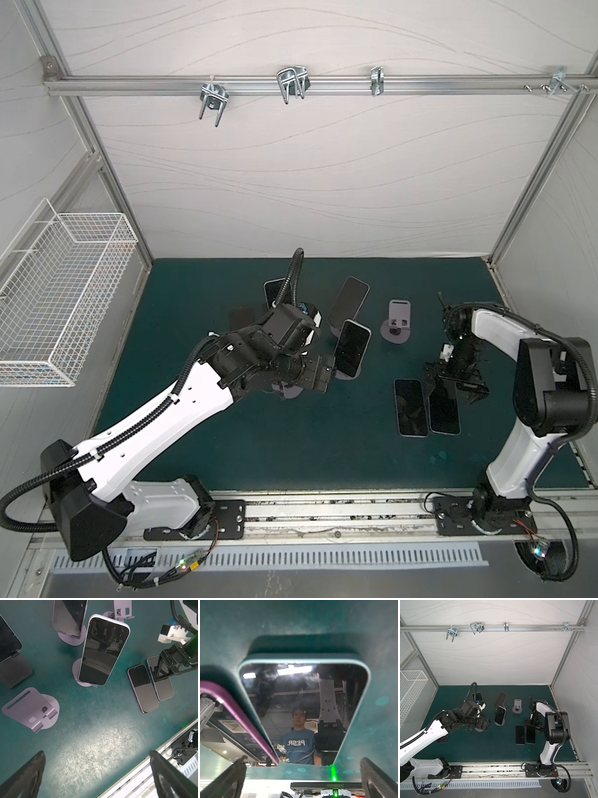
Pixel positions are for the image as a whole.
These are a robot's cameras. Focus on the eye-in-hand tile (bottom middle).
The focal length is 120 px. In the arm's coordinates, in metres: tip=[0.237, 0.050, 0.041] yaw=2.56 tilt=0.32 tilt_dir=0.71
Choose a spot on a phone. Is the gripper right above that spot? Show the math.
Phone: pixel (303, 698)
Spot straight below the gripper: (303, 736)
Gap right in the image ≈ -0.001 m
Gap up in the image ≈ 0.051 m
Image right, in the arm's axes = (cos(yaw), sin(yaw)) = (cos(2.56), sin(2.56)) = (-0.836, 0.549)
Image up, in the arm's axes = (-sin(yaw), cos(yaw)) = (-0.549, -0.836)
Move = gap right × image right + gap up × image up = -0.001 × (-0.836, 0.549) + 0.051 × (-0.549, -0.836) = (-0.027, -0.043) m
Target = tip + move = (0.237, 0.050) + (-0.027, -0.043) = (0.210, 0.007) m
Length of the move = √((-0.027)² + (-0.043)²) = 0.051 m
Lined up (within 0.02 m)? 0.051 ≥ 0.02, so no
